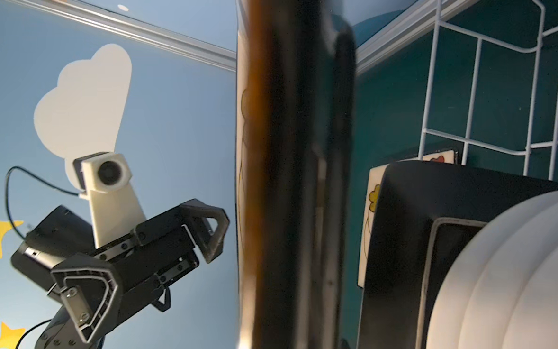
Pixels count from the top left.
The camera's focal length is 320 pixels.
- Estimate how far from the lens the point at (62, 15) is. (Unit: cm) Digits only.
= 71.2
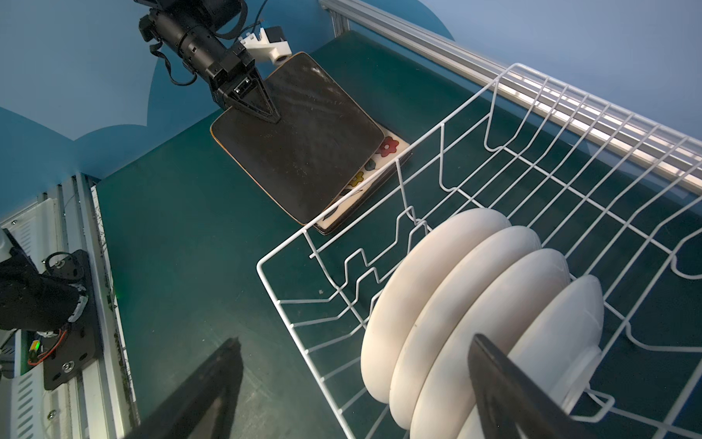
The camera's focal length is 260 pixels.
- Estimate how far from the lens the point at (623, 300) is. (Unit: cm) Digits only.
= 31.9
